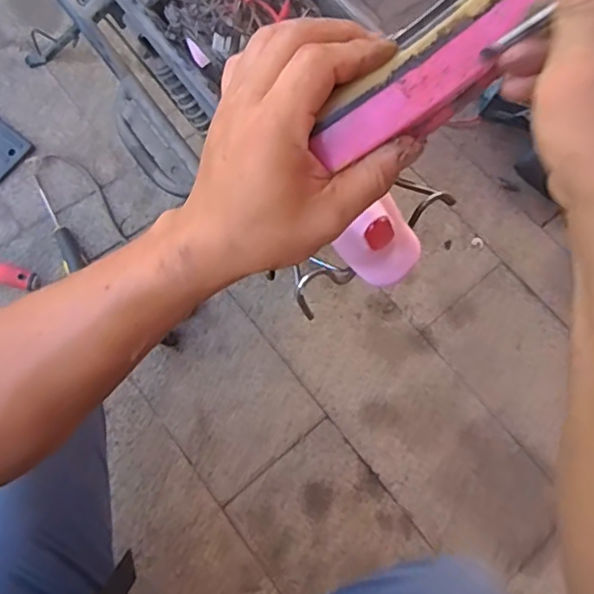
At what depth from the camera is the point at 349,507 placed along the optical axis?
89.7 centimetres

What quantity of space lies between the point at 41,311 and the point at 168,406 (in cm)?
59.6

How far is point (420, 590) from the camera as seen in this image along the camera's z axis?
626 millimetres

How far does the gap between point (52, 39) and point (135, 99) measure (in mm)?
352

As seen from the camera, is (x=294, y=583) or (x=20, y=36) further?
(x=20, y=36)

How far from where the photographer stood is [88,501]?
583 millimetres

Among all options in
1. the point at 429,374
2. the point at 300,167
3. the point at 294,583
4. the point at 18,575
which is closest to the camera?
the point at 300,167

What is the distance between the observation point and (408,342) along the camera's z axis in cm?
97.2

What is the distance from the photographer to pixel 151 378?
88.4 centimetres

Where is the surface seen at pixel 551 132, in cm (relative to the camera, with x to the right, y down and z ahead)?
(9.5, -6.4, 23.5)

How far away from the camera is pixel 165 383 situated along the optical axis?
34.84 inches

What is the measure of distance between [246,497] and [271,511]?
1.49 inches

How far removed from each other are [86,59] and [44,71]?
3.08 inches

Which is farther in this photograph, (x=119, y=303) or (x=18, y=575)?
(x=18, y=575)

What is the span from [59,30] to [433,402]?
89.3 centimetres

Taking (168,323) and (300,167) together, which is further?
(168,323)

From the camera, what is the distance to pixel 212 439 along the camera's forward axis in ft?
2.879

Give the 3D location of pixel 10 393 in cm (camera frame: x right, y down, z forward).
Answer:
(-14.3, 4.8, 29.2)

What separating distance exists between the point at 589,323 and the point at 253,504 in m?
0.682

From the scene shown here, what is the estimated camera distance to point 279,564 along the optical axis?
0.855 metres

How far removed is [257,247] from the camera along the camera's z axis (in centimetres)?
27.7

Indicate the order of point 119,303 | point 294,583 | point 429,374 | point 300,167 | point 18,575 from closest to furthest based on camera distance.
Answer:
1. point 300,167
2. point 119,303
3. point 18,575
4. point 294,583
5. point 429,374

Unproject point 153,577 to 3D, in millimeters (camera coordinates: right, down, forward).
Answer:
(-192, 358, 822)
